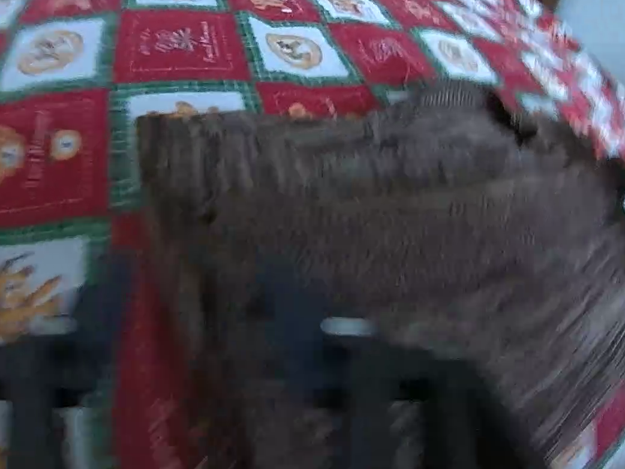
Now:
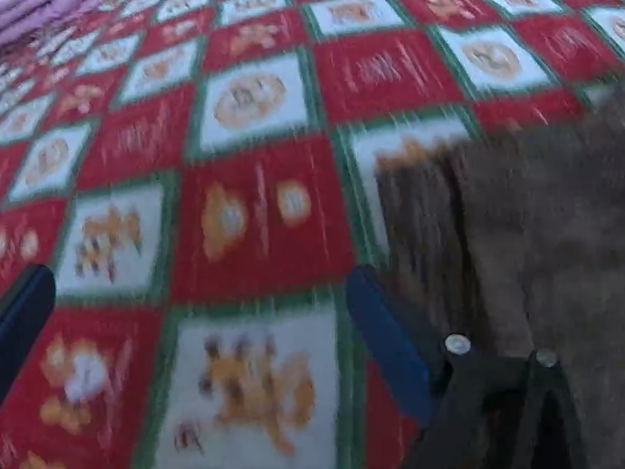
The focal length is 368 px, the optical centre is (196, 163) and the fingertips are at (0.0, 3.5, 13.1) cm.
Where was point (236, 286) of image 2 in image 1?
[6, 214]
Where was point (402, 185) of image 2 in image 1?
[153, 135]
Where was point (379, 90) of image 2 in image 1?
[169, 59]
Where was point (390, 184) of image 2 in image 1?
[144, 133]
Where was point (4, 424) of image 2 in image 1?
out of view
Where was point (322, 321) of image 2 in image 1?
[74, 247]
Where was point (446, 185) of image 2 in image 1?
[203, 145]
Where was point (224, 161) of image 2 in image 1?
[13, 104]
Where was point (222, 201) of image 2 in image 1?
[5, 139]
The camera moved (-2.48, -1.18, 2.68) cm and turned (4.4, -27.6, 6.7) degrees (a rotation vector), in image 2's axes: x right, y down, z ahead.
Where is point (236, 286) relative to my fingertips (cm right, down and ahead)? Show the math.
In image 1: (6, 214)
Lens distortion: large, but it has little effect on this depth
Corrected for the turn = (6, 214) rotated by (-4.4, 27.6, -6.7) degrees = (204, 246)
Shift in y = 246 - 286 = -40 px
Pixels from centre = 246 - 163 = 83 px
Depth = (focal length × move down - pixels from centre × move ahead) / shift = (368 × (-1.18) - 83 × 2.68) / (-40) = (-434.24 - 222.44) / (-40) = -656.68 / (-40) = 16.4 cm
Right of the camera ≈ 1.9 cm
Down from the camera ≈ 5.8 cm
Offset = (right, down, depth) - fingertips = (1.9, 5.8, 16.4) - (0.0, 3.5, 13.1) = (1.9, 2.3, 3.3) cm
Would closing now pinch that exact spot? no
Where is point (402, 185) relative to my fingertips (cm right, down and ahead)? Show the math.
In image 1: (153, 135)
Lens distortion: too large to triangulate
Depth by eye ≈ 14.7 cm
Right of the camera ≈ 9.3 cm
Down from the camera ≈ 1.0 cm
Offset = (right, down, depth) - fingertips = (9.3, 1.0, 14.7) - (0.0, 3.5, 13.1) = (9.3, -2.5, 1.6) cm
Would closing now pinch that exact spot? no
